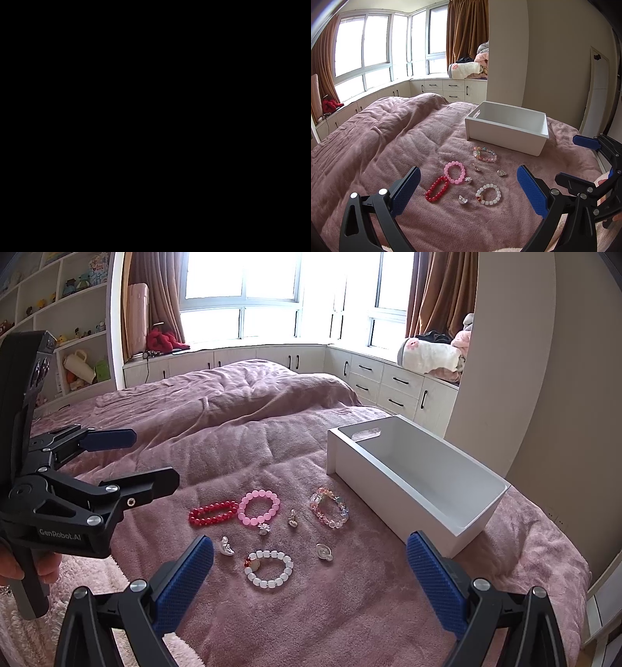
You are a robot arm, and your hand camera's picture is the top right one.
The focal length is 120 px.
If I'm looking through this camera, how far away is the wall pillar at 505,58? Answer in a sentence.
Seen from the camera, the wall pillar at 505,58 lies at a depth of 0.922 metres.
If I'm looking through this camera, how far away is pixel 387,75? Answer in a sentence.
Seen from the camera, pixel 387,75 lies at a depth of 1.909 metres.
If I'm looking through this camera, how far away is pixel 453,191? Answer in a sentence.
Seen from the camera, pixel 453,191 lies at a depth of 0.284 metres.
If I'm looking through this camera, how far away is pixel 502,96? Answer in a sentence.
Seen from the camera, pixel 502,96 lies at a depth of 1.149 metres.
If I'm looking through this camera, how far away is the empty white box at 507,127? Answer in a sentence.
Seen from the camera, the empty white box at 507,127 lies at a depth of 0.360 metres.
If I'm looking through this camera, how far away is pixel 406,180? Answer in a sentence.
Seen from the camera, pixel 406,180 lies at a depth of 0.085 metres.
